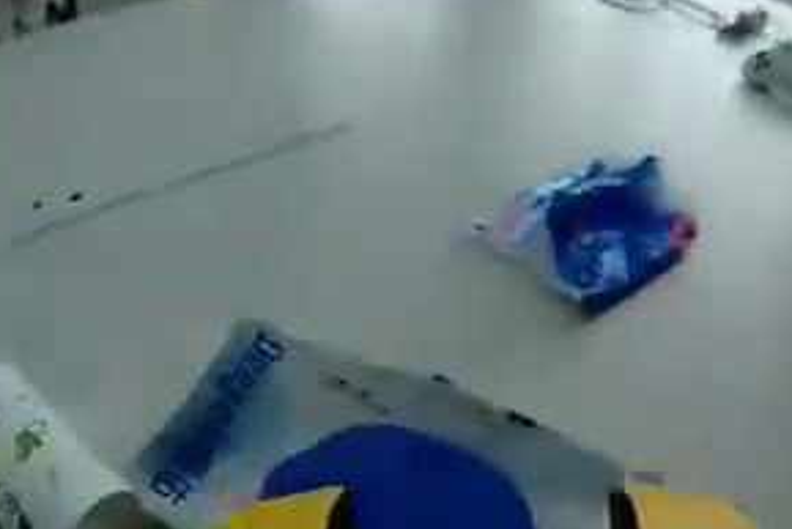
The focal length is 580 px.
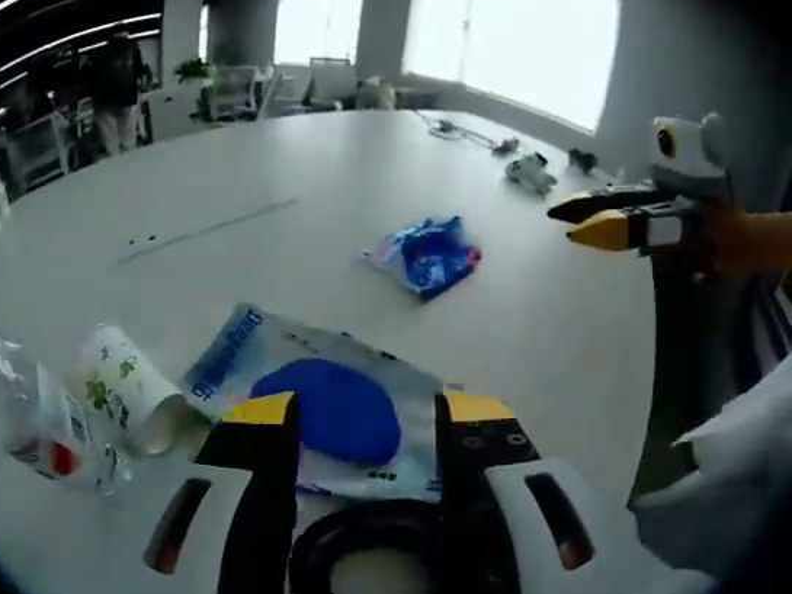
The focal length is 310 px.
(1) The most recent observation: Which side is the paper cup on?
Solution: Left
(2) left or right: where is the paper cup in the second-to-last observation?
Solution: Left
